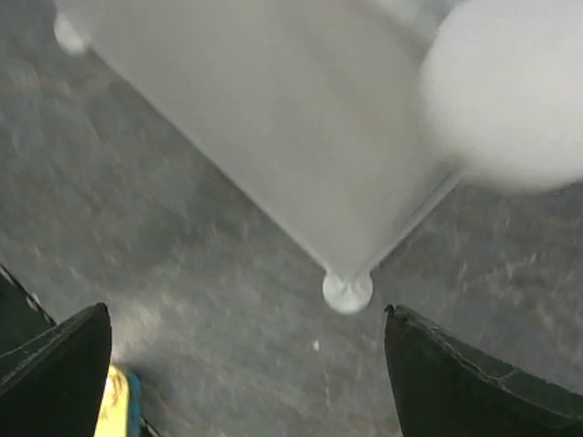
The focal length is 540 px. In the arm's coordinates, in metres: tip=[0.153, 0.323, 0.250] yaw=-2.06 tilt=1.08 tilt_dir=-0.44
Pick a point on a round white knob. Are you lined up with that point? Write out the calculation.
Round white knob: at (545, 82)
Spot straight below the gripper: (275, 350)
Offset right in the image: about 0.054 m
Offset up in the image: about 0.032 m
Image right, in the arm's axes = (cos(yaw), sin(yaw)) = (cos(-2.06), sin(-2.06)) = (-0.470, -0.883)
Image up, in the arm's axes = (-sin(yaw), cos(yaw)) = (0.883, -0.470)
Move = offset right * image right + offset up * image up = 0.054 * (-0.470, -0.883) + 0.032 * (0.883, -0.470) = (0.003, -0.063) m
Target = tip + move = (0.153, 0.323) + (0.003, -0.063) = (0.156, 0.260) m
Distance to move = sqrt(0.003^2 + (-0.063)^2) = 0.063 m
Lined up (within 0.02 m)? 0.063 >= 0.02, so no
